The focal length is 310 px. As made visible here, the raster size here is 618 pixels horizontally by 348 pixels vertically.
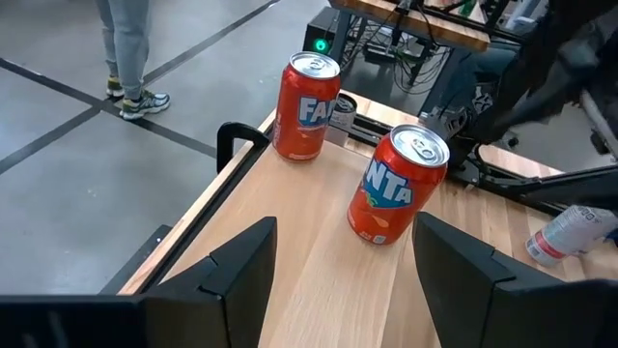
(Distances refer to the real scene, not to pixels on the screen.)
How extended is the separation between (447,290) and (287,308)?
220 mm

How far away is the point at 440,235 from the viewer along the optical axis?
85mm

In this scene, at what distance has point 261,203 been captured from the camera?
35.0cm

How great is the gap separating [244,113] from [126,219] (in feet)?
3.286

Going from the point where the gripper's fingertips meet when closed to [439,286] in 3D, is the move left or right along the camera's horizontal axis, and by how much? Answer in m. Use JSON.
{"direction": "right", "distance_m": 0.025}

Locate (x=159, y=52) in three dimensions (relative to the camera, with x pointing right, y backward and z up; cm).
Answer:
(-116.6, -239.5, 95.5)

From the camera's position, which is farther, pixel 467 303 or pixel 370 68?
pixel 370 68

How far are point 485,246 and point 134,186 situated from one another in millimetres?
1711

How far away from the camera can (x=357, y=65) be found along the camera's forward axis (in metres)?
2.754

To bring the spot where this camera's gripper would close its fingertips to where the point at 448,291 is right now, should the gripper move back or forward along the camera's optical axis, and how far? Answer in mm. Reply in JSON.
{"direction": "back", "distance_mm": 28}

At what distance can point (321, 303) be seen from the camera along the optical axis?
0.937 feet

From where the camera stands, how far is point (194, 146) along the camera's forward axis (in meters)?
1.789

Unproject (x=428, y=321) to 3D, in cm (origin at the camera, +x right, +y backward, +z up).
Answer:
(16.9, -44.9, -20.9)

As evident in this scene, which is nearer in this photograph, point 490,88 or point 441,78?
point 490,88

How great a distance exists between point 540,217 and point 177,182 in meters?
1.500

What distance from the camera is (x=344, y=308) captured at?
0.938ft

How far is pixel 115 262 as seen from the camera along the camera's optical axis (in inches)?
49.62

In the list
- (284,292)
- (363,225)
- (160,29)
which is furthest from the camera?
(160,29)

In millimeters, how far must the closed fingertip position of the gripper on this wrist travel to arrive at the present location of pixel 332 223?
244

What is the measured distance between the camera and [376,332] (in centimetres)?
27.7

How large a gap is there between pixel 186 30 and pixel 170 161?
161.5cm

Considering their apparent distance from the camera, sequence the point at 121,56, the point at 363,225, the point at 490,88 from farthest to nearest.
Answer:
1. the point at 121,56
2. the point at 490,88
3. the point at 363,225

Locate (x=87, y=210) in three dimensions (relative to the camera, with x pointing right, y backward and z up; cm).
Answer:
(-100.3, -139.0, -15.1)

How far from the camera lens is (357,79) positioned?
2578 millimetres

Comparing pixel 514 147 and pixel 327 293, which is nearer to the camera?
pixel 327 293

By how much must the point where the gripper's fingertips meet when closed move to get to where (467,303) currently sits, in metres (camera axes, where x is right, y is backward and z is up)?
(0.027, 0.036, -0.011)

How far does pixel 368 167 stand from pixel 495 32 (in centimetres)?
163.8
